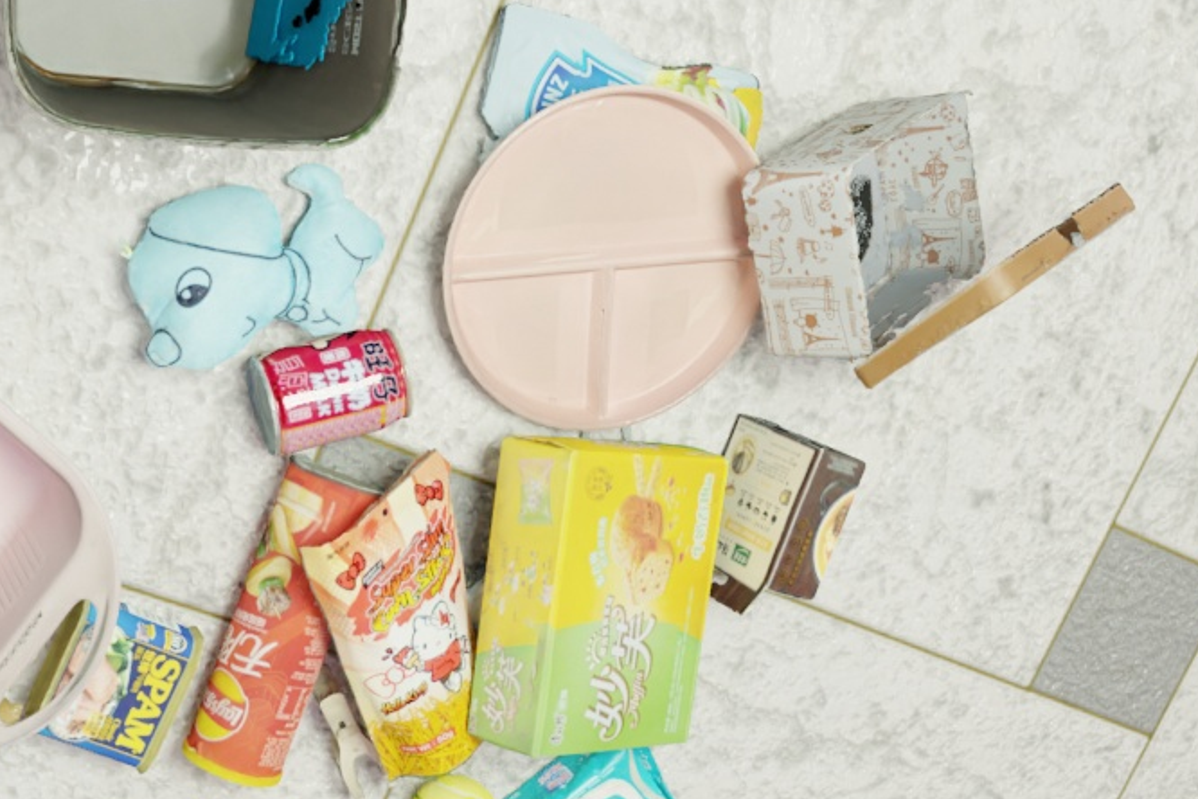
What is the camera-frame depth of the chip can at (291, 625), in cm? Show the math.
Edge pixels: (331, 476), (224, 779)
Real size across the view ~ 21.3 cm
Size in pixels = sqrt((331 - 224)**2 + (779 - 476)**2) = 321 px
Focal length ~ 1650 px
Distance = focal length * real size / size in pixels = 1650 * 21.3 / 321 = 109.5 cm
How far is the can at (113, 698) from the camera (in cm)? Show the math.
Edge pixels: (170, 613), (98, 755)
Real size across the view ~ 10.3 cm
Size in pixels = sqrt((170 - 98)**2 + (755 - 613)**2) = 159 px
Distance = focal length * real size / size in pixels = 1650 * 10.3 / 159 = 106.9 cm
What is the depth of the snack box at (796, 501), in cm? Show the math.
Edge pixels: (804, 437), (735, 612)
Real size across the view ~ 13.2 cm
Size in pixels = sqrt((804 - 735)**2 + (612 - 437)**2) = 188 px
Distance = focal length * real size / size in pixels = 1650 * 13.2 / 188 = 115.9 cm
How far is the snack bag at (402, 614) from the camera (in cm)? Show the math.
Edge pixels: (399, 477), (446, 774)
Real size across the view ~ 20.0 cm
Size in pixels = sqrt((446 - 399)**2 + (774 - 477)**2) = 301 px
Distance = focal length * real size / size in pixels = 1650 * 20.0 / 301 = 109.6 cm
